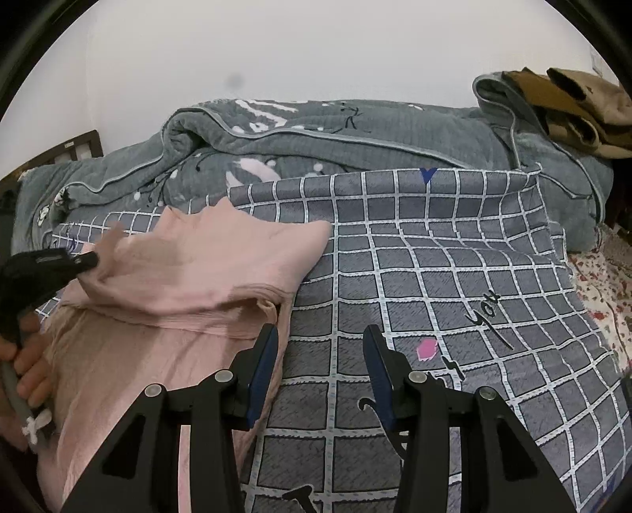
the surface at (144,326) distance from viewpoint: 18 cm
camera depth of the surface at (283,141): 34 cm
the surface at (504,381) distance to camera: 12 cm
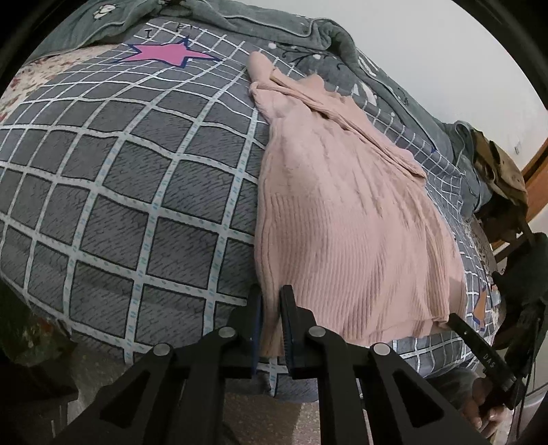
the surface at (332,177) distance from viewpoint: 15 cm
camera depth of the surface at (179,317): 9 cm
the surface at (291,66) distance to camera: 36 cm
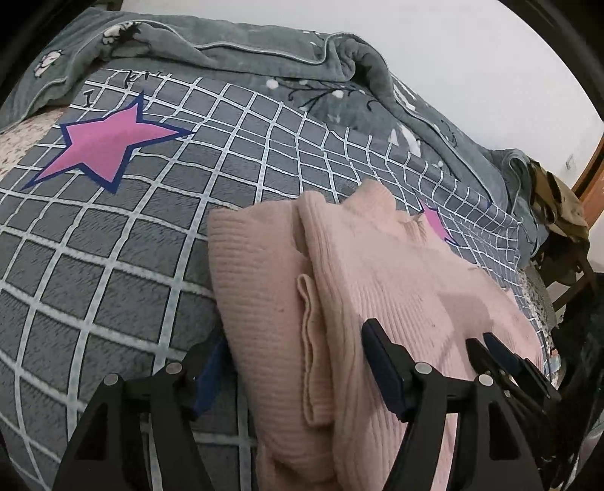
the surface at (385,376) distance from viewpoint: 8 cm
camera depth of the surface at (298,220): 15 cm
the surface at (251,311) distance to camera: 10 cm
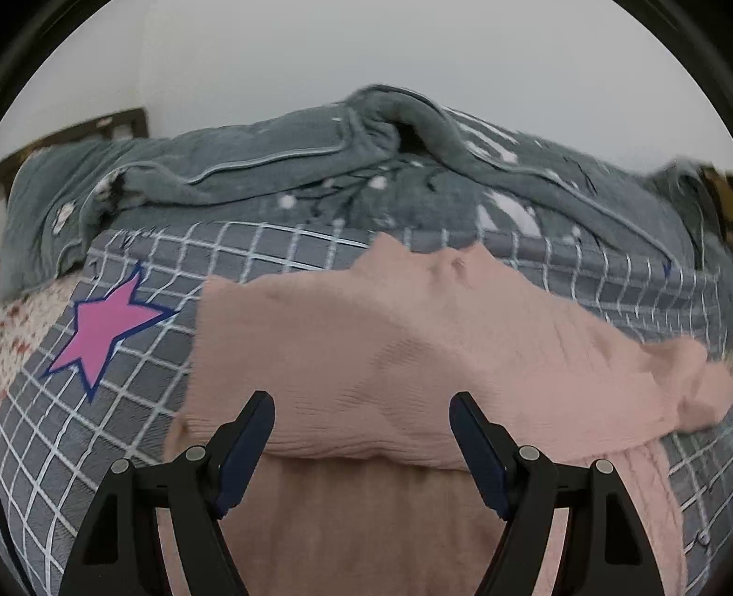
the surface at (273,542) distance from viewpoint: 9 cm
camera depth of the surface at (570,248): 28 cm
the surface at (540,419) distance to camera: 14 cm
